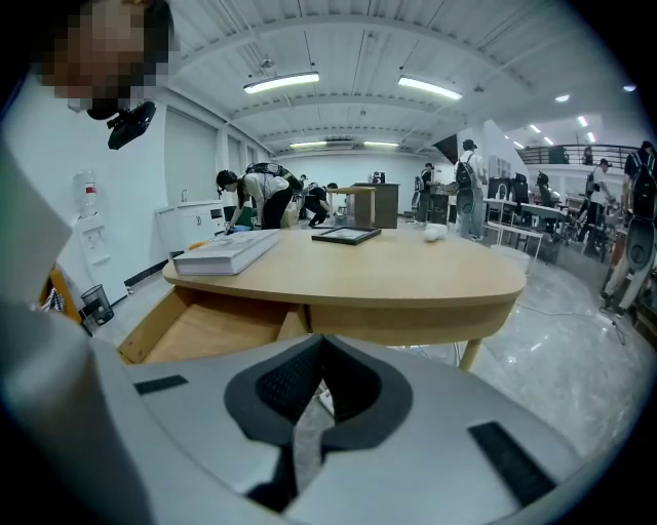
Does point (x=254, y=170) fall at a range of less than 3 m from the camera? Yes.
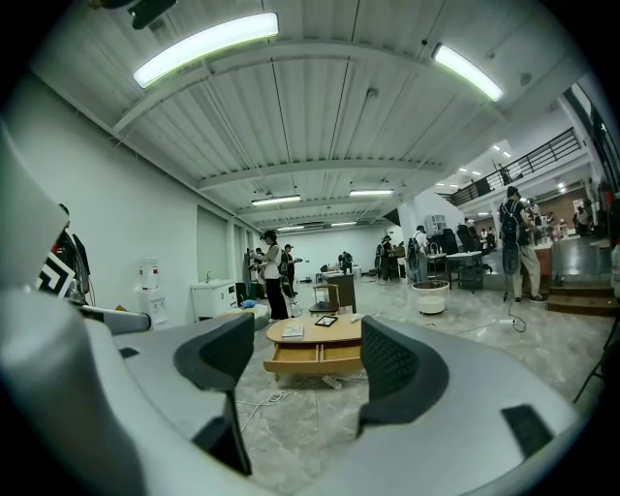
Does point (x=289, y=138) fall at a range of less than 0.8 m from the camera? No.
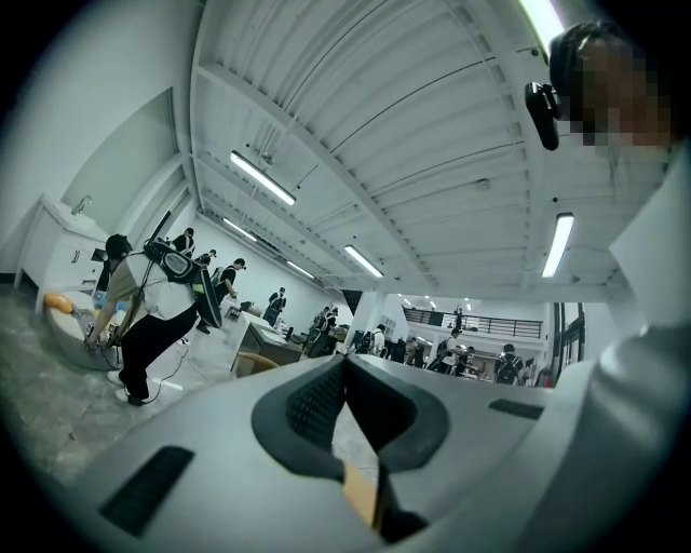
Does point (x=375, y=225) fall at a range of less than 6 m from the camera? Yes.
